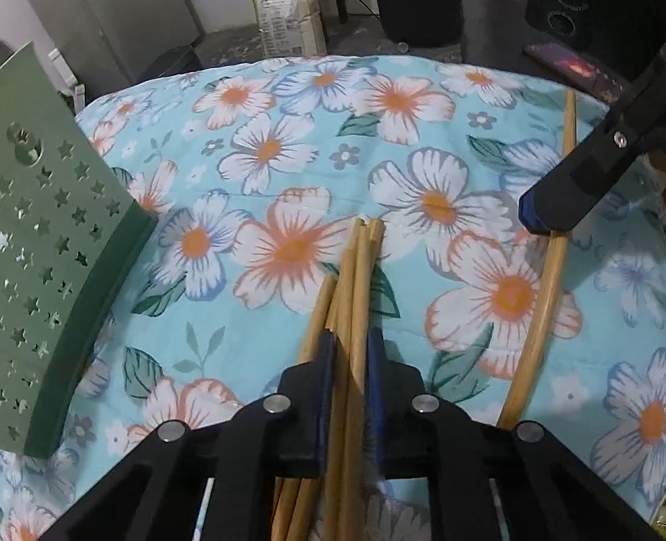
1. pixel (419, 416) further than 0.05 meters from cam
yep
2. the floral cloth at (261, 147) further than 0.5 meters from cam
nope
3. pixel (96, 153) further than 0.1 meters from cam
yep
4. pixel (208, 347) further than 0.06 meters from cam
yep
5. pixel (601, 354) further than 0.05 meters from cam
yep
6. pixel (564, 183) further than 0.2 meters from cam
nope
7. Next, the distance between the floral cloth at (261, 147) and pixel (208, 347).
Measured point to point, the floral cloth at (261, 147) and pixel (208, 347) are 0.121 meters apart.
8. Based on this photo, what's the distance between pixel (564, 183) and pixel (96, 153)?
The real-world distance between pixel (564, 183) and pixel (96, 153) is approximately 0.217 meters.
